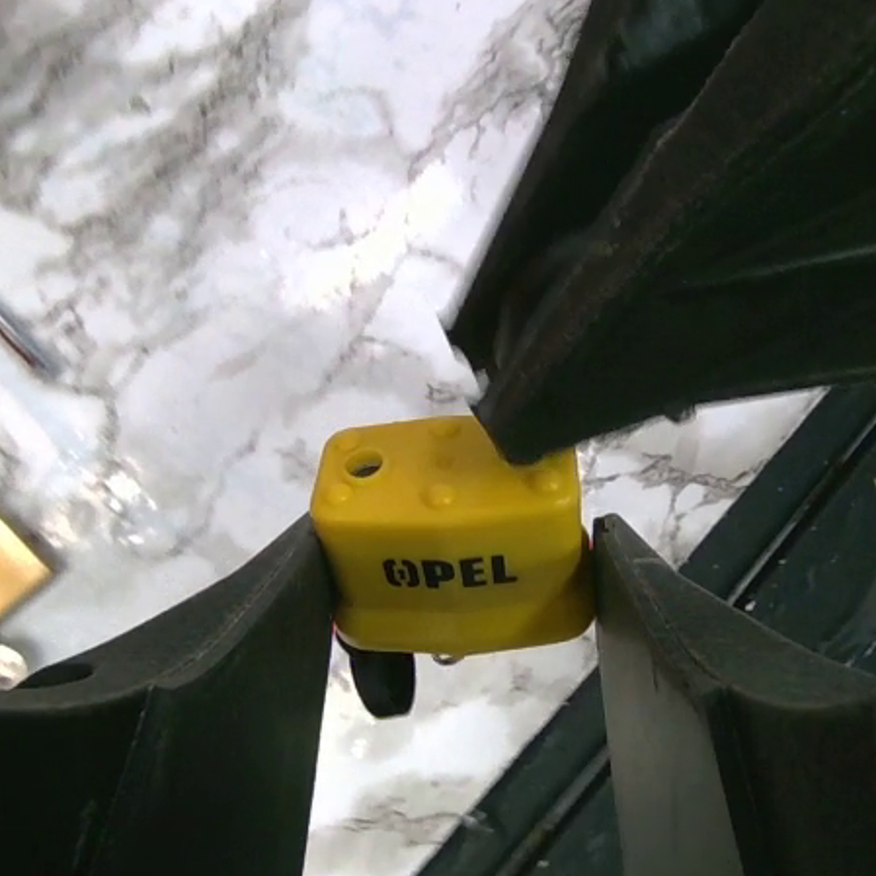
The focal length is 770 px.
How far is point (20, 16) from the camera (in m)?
0.265
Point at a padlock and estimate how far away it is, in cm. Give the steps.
Position in the image: (453, 545)
Endpoints: (325, 553), (581, 518)
Size in the image = √((581 - 325)² + (553 - 518)²) = 258 px
True size ≈ 4.3 cm
Distance from the camera = focal length × true size / size in the image = 770 × 4.3 / 258 = 12.8 cm
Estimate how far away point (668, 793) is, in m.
0.075
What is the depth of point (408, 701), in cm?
16.0
